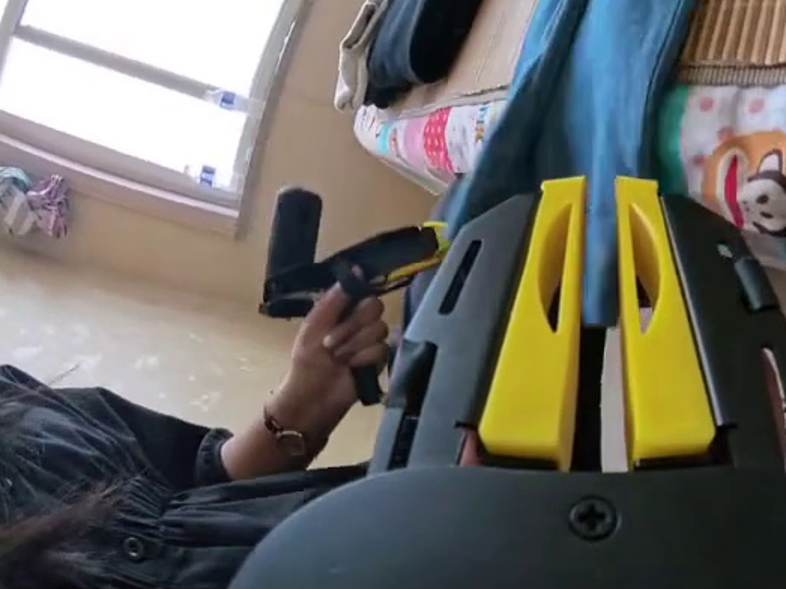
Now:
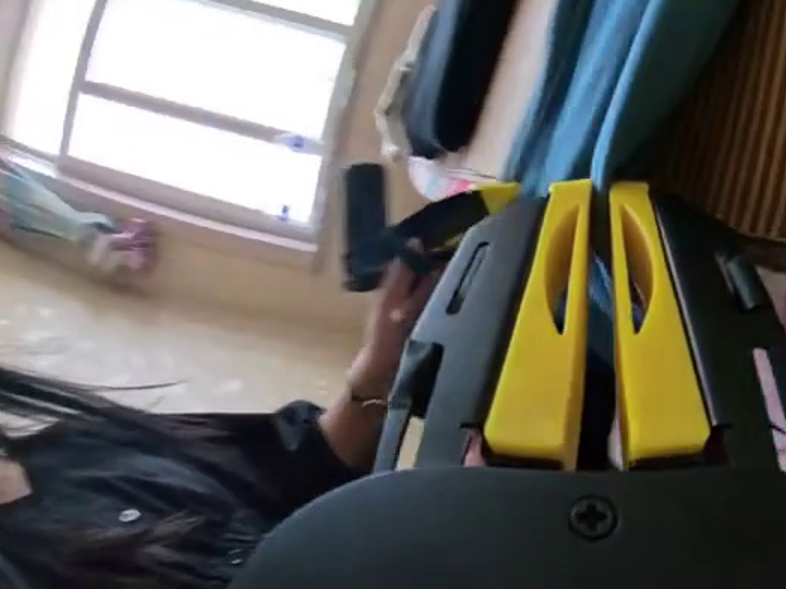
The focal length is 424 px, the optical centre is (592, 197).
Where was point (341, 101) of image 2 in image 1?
[276, 55]
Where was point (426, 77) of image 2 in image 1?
[399, 10]
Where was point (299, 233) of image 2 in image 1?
[222, 198]
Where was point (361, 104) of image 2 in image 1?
[298, 57]
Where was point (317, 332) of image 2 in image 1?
[238, 308]
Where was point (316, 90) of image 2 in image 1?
[250, 44]
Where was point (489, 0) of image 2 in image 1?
out of view
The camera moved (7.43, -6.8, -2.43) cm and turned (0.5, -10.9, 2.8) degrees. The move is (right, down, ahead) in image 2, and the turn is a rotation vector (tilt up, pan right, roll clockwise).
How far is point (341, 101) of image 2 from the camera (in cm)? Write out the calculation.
Match in image 1: (276, 55)
Lens distortion: too large to triangulate
Depth ≈ 145.0 cm
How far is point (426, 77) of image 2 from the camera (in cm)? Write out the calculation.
Match in image 1: (399, 10)
Lens distortion: too large to triangulate
Depth ≈ 60.5 cm
